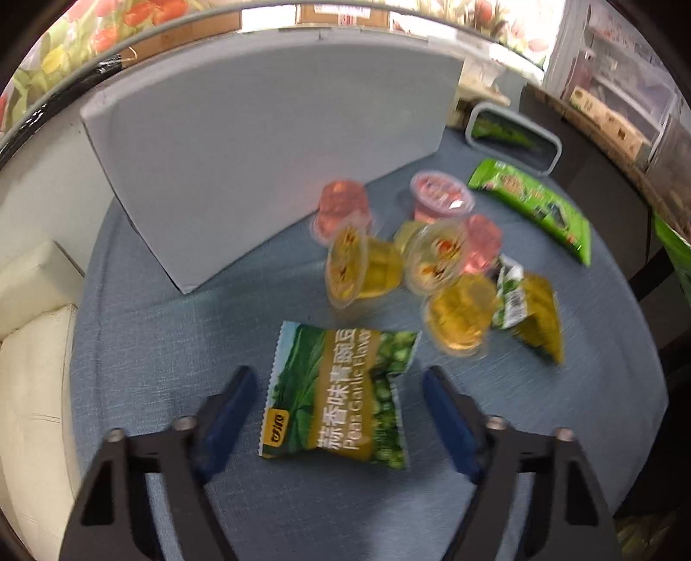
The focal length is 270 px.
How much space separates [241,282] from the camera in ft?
0.49

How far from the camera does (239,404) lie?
0.297 ft

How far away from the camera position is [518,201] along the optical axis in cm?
20.1

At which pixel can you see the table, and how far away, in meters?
[172, 337], 0.130 meters

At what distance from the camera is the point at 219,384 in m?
0.12

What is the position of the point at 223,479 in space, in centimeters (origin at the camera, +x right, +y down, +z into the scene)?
(-5.7, 8.7, 9.7)

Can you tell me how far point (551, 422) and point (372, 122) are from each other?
232mm

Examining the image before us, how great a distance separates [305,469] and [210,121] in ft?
0.52

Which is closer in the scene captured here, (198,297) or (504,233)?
(198,297)

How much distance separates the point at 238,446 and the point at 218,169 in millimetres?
131

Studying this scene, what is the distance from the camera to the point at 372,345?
0.375 ft

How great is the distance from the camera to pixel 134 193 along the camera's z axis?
3.07 inches

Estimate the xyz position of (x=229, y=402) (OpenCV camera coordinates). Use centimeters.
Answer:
(-4.0, 3.7, 8.4)

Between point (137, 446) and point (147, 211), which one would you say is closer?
point (137, 446)

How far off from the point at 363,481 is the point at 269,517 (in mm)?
49

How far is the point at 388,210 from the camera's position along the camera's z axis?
0.628 ft

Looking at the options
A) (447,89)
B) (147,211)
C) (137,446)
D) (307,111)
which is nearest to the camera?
(137,446)

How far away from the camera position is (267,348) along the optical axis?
132mm

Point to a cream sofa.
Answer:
[34,345]
